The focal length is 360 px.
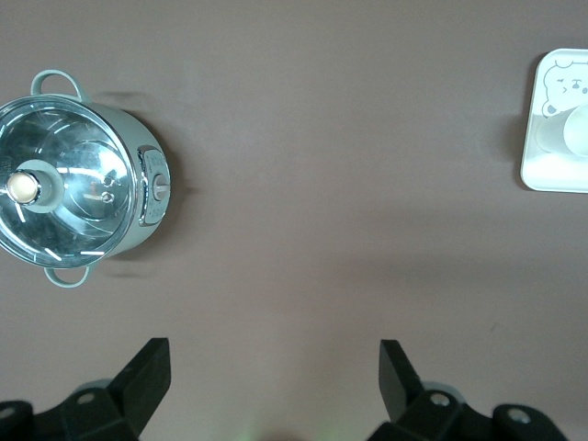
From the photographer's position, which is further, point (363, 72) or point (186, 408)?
point (186, 408)

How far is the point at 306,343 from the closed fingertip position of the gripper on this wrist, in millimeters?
516

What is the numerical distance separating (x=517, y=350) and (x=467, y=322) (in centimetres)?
10.8

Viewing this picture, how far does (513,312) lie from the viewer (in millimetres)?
629

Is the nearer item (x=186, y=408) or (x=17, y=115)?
(x=17, y=115)

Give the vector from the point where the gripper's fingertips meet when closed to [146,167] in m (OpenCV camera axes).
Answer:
(-0.207, -0.144, 0.349)

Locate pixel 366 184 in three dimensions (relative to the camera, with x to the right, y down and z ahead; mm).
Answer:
(118, -68, 606)

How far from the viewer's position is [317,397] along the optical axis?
671 mm

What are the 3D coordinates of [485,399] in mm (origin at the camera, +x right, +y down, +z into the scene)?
(351, 325, 657)

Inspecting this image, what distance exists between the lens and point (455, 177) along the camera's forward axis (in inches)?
23.54

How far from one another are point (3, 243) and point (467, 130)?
737mm

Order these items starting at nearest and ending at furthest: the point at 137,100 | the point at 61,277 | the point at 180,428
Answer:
the point at 137,100 → the point at 61,277 → the point at 180,428

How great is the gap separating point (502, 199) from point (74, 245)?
0.70m

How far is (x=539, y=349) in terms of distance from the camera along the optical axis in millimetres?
638

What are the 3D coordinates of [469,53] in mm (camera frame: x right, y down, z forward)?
(277, -274, 566)

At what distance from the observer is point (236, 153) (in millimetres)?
606

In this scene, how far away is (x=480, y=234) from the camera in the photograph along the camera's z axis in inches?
24.04

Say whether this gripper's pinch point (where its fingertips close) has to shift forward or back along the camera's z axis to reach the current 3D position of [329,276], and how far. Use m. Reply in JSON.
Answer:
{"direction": "forward", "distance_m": 0.469}

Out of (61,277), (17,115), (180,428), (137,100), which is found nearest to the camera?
(17,115)

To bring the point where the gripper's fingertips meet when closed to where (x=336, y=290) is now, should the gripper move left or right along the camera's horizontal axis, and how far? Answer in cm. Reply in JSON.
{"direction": "right", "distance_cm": 8.1}

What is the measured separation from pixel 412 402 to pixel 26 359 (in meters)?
0.83

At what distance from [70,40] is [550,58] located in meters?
0.78

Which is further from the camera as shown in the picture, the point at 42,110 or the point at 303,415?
the point at 303,415

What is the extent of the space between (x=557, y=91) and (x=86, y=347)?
942 mm

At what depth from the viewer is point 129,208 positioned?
49.8cm

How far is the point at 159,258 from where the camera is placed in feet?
2.11

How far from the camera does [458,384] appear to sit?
25.77 inches
